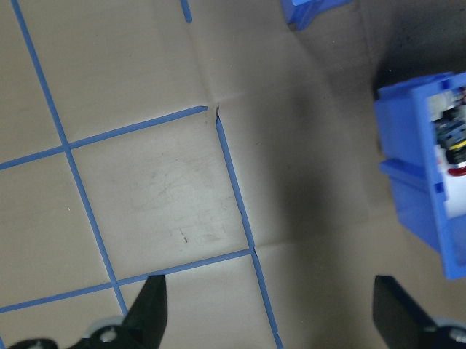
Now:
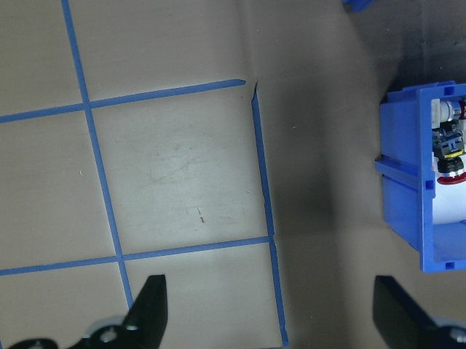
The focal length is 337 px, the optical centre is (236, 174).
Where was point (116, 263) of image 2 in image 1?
[112, 289]
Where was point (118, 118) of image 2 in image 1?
[96, 155]
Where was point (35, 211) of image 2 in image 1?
[32, 249]
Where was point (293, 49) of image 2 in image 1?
[248, 72]
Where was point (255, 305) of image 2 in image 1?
[247, 315]
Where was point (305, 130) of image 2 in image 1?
[270, 145]
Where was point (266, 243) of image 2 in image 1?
[249, 256]
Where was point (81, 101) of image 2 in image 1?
[60, 144]
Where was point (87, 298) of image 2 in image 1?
[90, 324]
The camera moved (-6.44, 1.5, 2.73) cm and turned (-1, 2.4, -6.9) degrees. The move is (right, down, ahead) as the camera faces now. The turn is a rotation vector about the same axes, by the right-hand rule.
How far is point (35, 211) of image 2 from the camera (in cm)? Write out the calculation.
In image 1: (32, 249)
Lens distortion: small
Corrected for the turn = (32, 249) rotated by (1, -2.4, 6.9) degrees = (5, 218)
Disparity in x = 5 - 35 = -30 px
Pixels from centre = 5 - 236 = -231 px
Depth = (focal length × move right - pixels from centre × move ahead) / disparity = (337 × (-6.44) - (-231) × 2.73) / (-30) = (-2170.28 - (-630.63)) / (-30) = -1539.65 / (-30) = 51.3 cm
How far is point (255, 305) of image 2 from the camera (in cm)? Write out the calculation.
In image 1: (247, 315)
Lens distortion: small
Corrected for the turn = (247, 315) rotated by (1, -2.4, 6.9) degrees = (216, 308)
Disparity in x = 216 - 255 = -39 px
Pixels from centre = 216 - 236 = -20 px
Depth = (focal length × move right - pixels from centre × move ahead) / disparity = (337 × (-6.44) - (-20) × 2.73) / (-39) = (-2170.28 - (-54.6)) / (-39) = -2115.68 / (-39) = 54.2 cm
